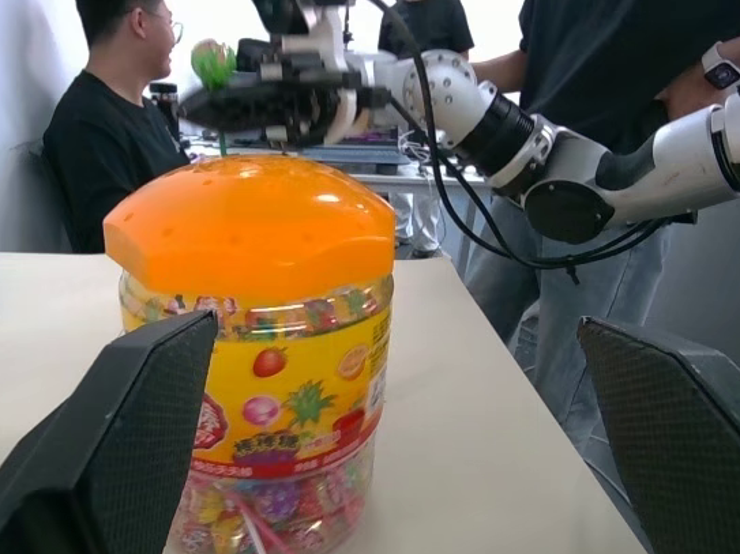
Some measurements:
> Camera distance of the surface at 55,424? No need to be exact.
0.06 m.
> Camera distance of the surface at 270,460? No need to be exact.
0.23 m.
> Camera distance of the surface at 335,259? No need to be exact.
0.21 m.
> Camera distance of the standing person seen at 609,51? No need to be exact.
0.84 m.
